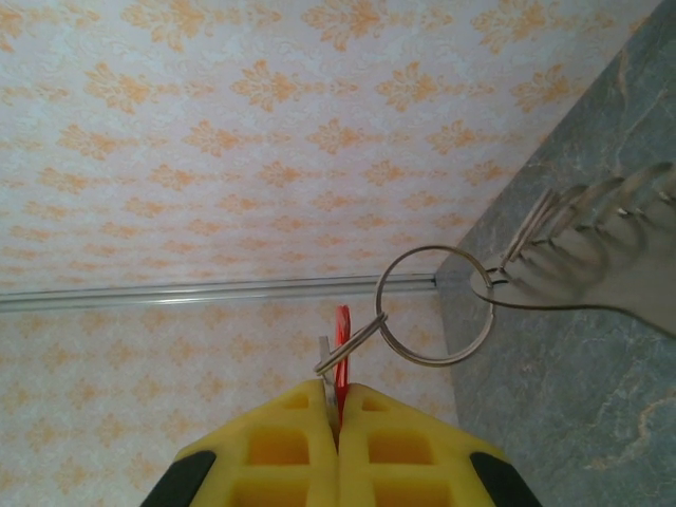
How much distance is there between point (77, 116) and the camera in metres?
0.370

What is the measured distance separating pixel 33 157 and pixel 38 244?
262 millimetres

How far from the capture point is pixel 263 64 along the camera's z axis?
0.330m

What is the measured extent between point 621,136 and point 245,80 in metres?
0.309

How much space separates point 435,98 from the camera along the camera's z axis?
0.377 metres

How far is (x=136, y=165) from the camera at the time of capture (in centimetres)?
44.8

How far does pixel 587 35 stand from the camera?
31.7 cm

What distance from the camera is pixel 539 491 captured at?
47.0 centimetres

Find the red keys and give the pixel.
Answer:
[342, 322]

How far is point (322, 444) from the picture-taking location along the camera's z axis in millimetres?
66

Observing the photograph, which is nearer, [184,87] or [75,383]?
[184,87]

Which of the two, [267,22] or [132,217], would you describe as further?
[132,217]

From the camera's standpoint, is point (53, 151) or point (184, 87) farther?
point (53, 151)

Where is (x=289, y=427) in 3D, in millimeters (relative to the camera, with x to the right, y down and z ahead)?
(-9, 31, 71)

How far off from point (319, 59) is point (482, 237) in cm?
37.6

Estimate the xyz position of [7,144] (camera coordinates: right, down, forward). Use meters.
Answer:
(-0.327, -0.104, 0.400)

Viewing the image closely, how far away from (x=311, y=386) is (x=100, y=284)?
2.875 feet

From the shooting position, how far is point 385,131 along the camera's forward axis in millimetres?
419
